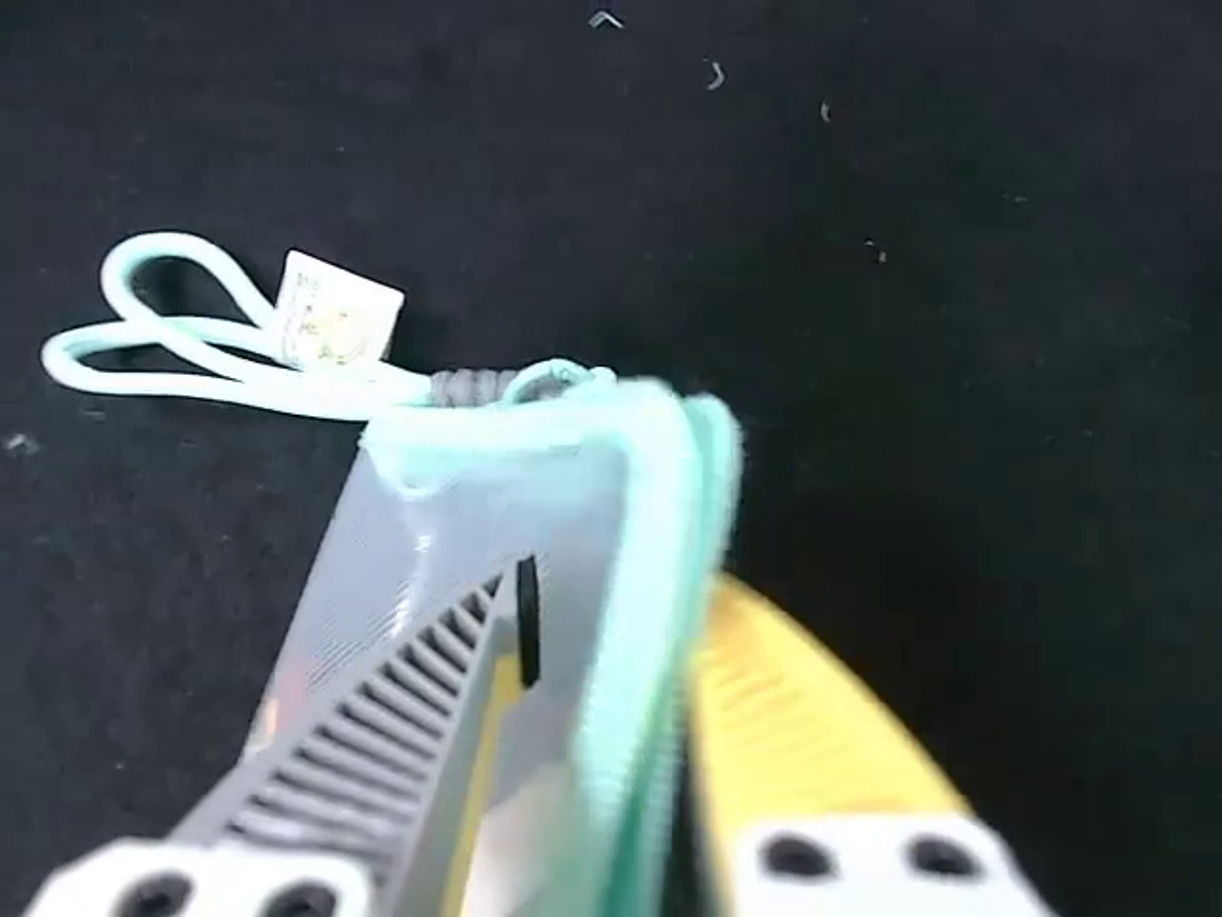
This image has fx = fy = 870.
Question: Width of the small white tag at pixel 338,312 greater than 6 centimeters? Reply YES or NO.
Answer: NO

